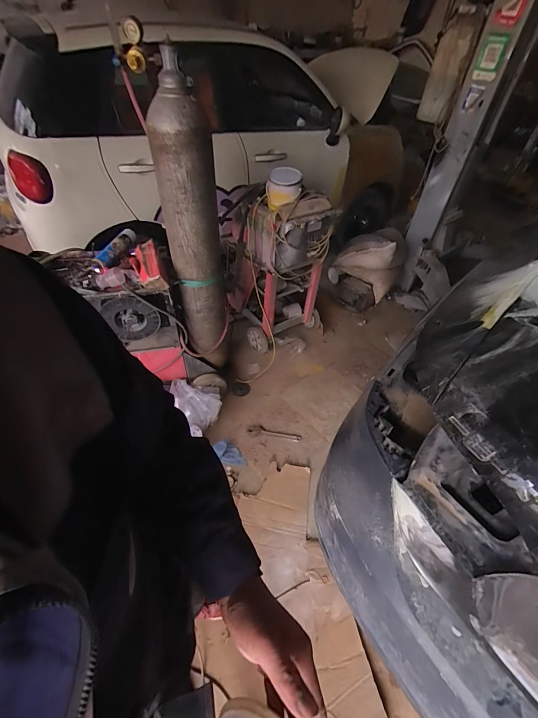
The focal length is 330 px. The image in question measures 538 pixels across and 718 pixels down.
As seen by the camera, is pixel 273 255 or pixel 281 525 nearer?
pixel 281 525

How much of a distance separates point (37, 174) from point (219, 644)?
2455 millimetres

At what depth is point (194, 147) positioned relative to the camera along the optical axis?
1.13 m

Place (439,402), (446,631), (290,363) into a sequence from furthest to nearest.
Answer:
(290,363)
(446,631)
(439,402)

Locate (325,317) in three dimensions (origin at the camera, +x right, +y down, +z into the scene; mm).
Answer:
(415, -304, 2438)

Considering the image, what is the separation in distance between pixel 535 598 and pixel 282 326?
181.9 cm

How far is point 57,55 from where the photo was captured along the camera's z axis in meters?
1.81

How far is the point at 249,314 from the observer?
2.29 m

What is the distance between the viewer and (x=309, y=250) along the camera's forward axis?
5.788 feet

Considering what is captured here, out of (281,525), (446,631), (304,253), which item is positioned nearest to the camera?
(446,631)

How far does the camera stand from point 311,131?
2.18 meters

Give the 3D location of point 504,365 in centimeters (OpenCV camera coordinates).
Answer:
(38.0, 1.1, 53.2)

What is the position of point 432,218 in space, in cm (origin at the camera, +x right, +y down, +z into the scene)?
(109.4, -94.0, 221.1)

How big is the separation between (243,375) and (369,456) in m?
1.46

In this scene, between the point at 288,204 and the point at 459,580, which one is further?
the point at 288,204

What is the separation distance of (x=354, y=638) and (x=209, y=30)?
311.9cm

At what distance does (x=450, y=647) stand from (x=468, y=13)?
2503 mm

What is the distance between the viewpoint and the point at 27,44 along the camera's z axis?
1.86 m

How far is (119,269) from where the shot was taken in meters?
1.40

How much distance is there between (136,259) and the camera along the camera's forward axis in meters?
1.49

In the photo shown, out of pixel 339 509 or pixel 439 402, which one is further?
pixel 339 509

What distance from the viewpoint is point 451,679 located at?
57.0cm

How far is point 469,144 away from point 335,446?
6.512 feet
